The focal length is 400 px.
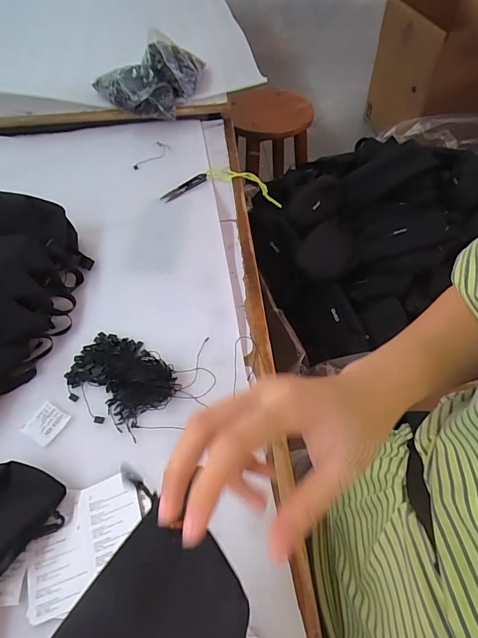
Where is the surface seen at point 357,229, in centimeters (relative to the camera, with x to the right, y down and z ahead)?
(26.0, -19.6, 88.1)

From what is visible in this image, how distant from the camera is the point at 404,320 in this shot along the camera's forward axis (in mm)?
770

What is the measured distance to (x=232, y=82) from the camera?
1.402m

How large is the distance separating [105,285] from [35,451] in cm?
22.6

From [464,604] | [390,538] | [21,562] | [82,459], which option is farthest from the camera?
[82,459]

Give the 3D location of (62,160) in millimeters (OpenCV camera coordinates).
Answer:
(-340, -304, 773)

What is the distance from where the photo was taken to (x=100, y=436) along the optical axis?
42.4 cm

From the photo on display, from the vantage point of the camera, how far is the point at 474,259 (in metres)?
0.341

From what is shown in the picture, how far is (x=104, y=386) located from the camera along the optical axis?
1.495 ft

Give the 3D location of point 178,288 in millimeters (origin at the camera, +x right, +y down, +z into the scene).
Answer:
(-81, -41, 540)

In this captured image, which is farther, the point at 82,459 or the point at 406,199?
the point at 406,199

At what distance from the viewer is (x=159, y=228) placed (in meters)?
0.606

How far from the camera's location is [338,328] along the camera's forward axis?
77.3 centimetres

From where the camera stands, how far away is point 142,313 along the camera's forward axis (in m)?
0.513

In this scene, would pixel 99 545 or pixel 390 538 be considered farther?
pixel 99 545

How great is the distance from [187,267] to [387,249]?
48.7cm

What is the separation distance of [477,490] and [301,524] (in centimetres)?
13.8

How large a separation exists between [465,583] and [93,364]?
0.397 metres

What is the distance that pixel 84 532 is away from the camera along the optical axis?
1.200ft

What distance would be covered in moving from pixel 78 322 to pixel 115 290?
0.063 m

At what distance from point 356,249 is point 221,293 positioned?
1.433 feet

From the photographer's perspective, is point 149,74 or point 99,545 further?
point 149,74

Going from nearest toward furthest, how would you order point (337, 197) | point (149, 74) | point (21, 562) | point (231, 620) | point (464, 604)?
point (231, 620), point (464, 604), point (21, 562), point (149, 74), point (337, 197)
